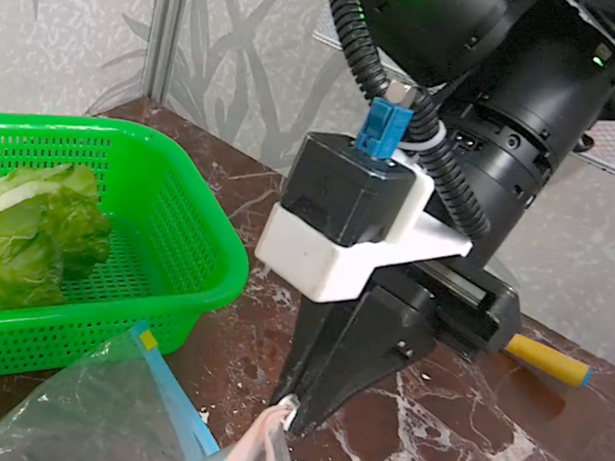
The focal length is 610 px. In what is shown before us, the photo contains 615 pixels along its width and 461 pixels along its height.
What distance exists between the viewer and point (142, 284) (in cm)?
58.9

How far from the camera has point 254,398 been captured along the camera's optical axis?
1.760ft

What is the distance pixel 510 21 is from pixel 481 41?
1.4 centimetres

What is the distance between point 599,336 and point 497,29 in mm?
645

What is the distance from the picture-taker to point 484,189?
0.281 metres

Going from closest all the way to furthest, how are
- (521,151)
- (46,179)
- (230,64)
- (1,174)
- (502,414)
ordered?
(521,151)
(46,179)
(1,174)
(502,414)
(230,64)

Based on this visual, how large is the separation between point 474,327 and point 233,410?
293 mm

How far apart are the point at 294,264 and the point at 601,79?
0.167 meters

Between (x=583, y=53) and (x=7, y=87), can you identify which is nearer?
(x=583, y=53)

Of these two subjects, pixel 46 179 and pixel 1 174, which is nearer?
pixel 46 179

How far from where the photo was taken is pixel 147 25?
904 mm

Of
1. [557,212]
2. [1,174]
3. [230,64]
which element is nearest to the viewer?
[1,174]

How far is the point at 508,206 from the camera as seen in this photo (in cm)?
28.7

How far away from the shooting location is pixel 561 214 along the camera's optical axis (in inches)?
31.34

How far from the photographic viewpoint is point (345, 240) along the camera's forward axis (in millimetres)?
203

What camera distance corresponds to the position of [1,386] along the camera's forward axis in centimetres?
44.2

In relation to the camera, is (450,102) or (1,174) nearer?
(450,102)

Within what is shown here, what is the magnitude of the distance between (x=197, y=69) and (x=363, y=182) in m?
0.794

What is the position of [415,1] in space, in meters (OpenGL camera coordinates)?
(0.038, 0.083, -0.258)

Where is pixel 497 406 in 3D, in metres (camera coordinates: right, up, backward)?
(0.174, -0.163, -0.647)

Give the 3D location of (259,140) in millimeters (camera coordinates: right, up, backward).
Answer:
(-80, 124, -934)

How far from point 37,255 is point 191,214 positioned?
19.1 cm

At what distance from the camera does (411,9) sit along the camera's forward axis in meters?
0.260
